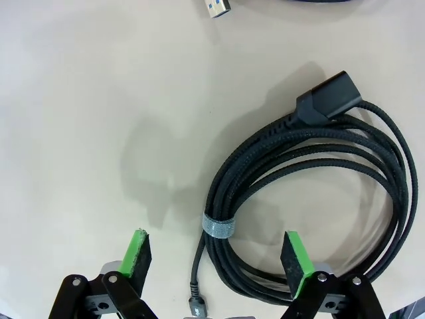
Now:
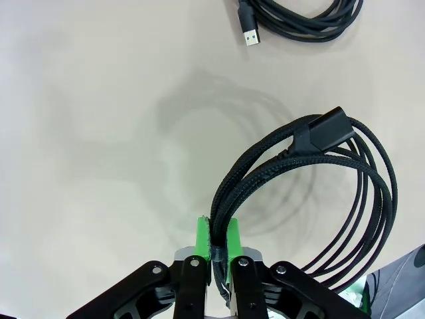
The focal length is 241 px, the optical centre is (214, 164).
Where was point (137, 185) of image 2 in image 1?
[98, 220]
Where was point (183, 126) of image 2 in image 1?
[134, 151]
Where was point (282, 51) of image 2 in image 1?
[274, 20]
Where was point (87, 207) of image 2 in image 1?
[57, 237]
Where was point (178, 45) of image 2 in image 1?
[112, 36]
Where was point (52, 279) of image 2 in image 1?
[48, 295]
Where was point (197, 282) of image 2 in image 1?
on the gripper
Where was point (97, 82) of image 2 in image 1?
[35, 101]
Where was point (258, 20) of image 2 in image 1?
out of view
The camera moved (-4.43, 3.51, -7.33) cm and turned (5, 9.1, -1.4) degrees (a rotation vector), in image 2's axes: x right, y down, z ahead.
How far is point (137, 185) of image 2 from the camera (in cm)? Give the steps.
In image 1: (98, 220)
Lens distortion: too large to triangulate
Depth: about 22.2 cm
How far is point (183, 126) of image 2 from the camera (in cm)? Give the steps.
In image 1: (134, 151)
Lens distortion: small
Corrected for the turn = (134, 151) rotated by (-5, -9.1, 1.4) degrees = (89, 169)
Disparity in x = 89 - 183 = -94 px
Pixels from centre = 89 - 214 = -125 px
Depth = (focal length * move right - pixels from centre * move ahead) / disparity = (241 * (-4.43) - (-125) * (-7.33)) / (-94) = (-1067.63 - 916.25) / (-94) = -1983.88 / (-94) = 21.1 cm
